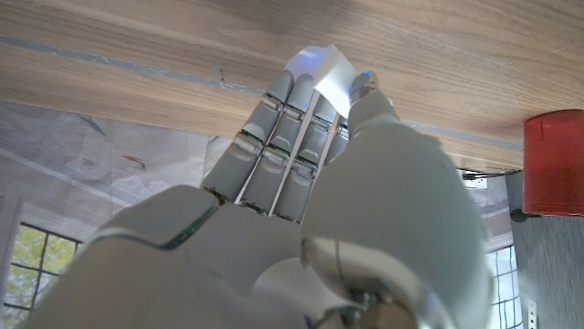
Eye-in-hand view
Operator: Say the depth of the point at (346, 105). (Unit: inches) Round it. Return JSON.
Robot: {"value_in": 5}
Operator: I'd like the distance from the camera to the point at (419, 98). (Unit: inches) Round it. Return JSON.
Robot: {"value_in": 11}
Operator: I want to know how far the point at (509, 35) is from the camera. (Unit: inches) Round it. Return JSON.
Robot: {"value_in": 7}
